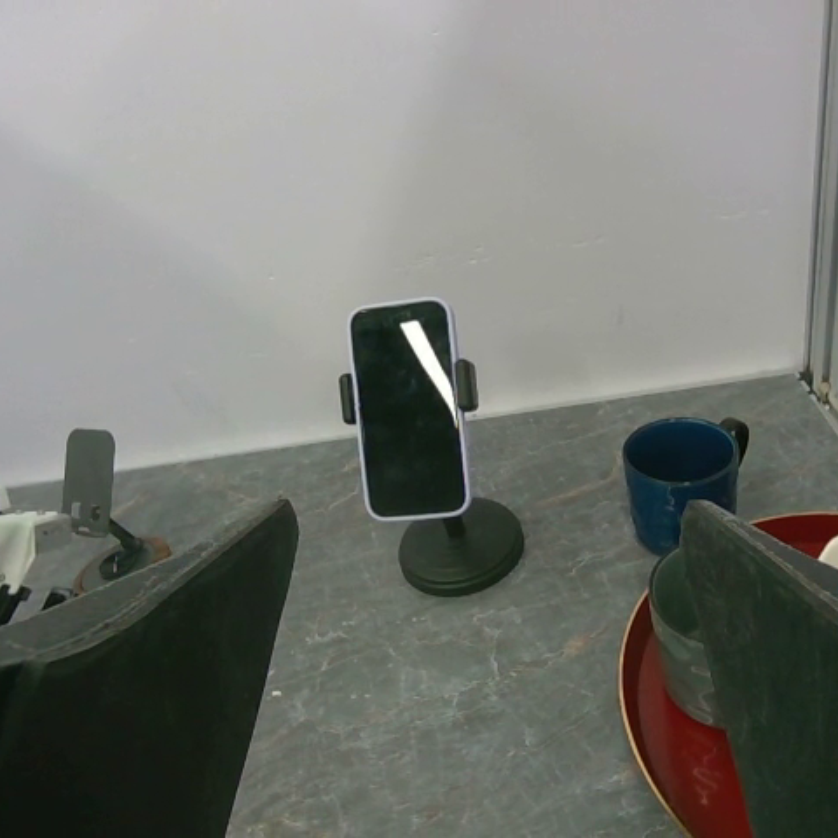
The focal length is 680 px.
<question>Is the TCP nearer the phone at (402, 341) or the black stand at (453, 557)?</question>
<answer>the phone</answer>
